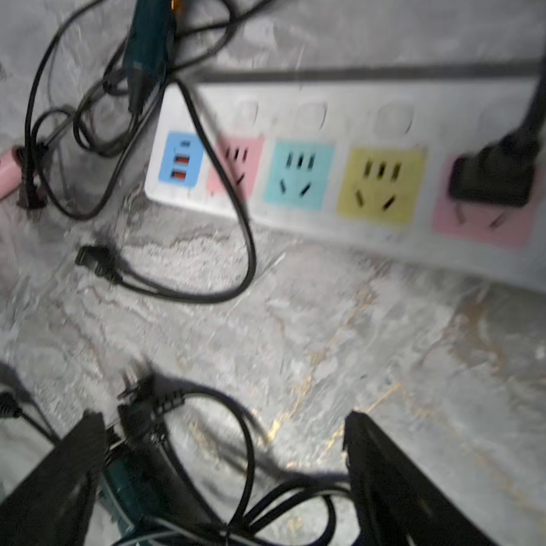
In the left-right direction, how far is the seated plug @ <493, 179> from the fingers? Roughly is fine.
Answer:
Right: 101 mm
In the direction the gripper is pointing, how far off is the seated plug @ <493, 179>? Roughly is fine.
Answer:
Around 67 mm
